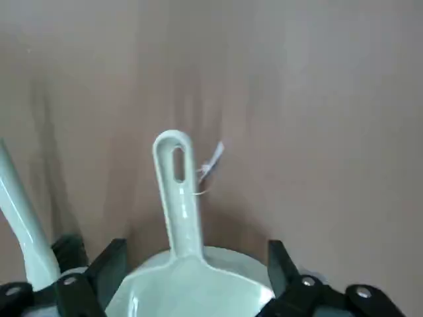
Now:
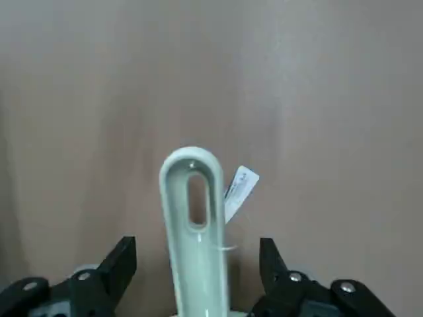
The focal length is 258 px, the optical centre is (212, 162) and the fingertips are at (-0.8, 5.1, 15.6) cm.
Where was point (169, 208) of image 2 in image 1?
[160, 173]
